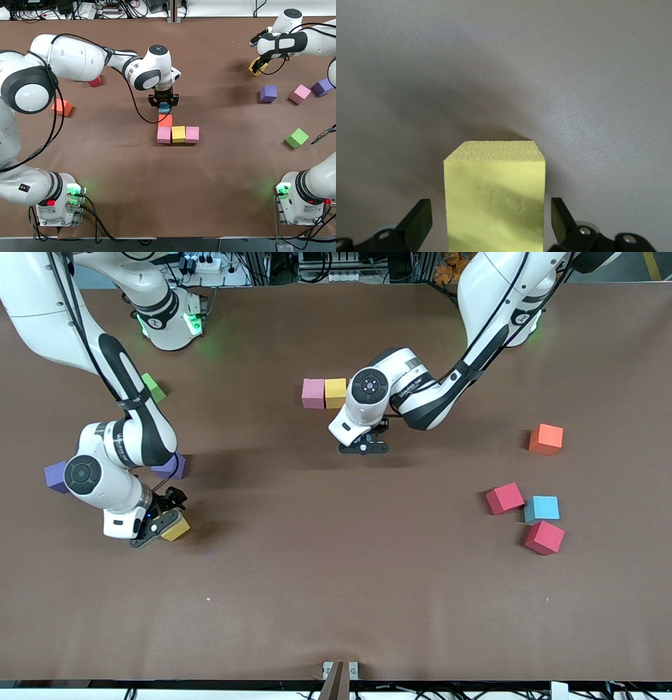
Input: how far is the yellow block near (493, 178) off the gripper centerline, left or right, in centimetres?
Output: Looks like 0.4 centimeters to the right.
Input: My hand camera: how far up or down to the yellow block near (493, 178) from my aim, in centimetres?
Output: Moving 3.6 centimeters up aligns it.
